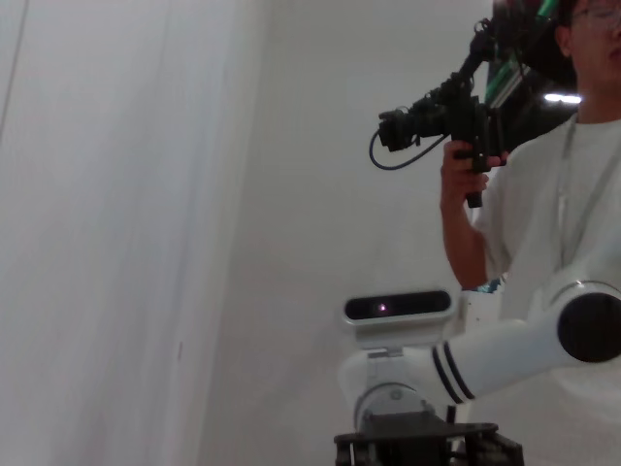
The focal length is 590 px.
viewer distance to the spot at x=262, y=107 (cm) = 182.8
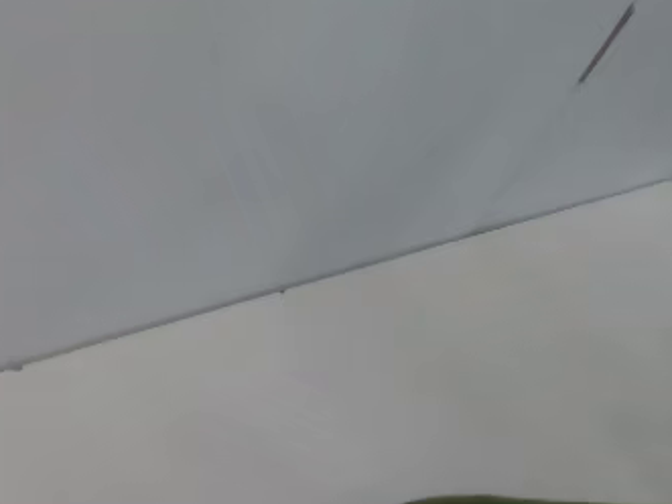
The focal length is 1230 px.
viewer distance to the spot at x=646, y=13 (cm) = 57.7
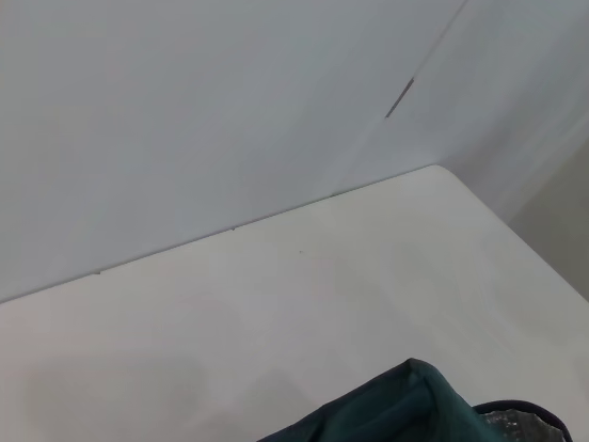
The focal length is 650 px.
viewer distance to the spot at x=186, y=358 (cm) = 44.7
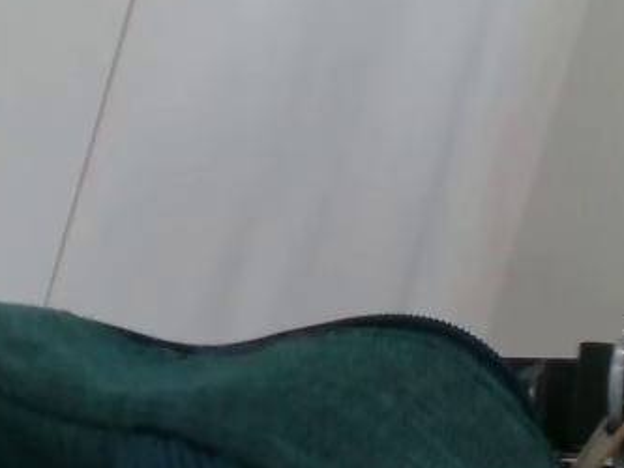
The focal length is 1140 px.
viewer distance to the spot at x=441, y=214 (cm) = 133.9
